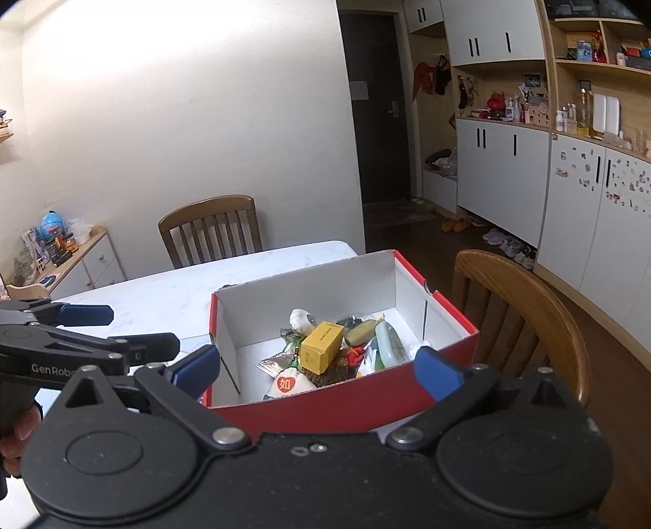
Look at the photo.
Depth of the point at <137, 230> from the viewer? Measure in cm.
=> 129.3 cm
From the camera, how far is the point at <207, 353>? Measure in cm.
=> 11.0 cm
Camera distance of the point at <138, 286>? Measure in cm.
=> 71.0 cm
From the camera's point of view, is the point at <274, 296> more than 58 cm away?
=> No
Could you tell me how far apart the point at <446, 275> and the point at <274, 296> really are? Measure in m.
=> 1.749 m
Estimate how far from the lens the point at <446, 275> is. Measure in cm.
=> 192.5 cm
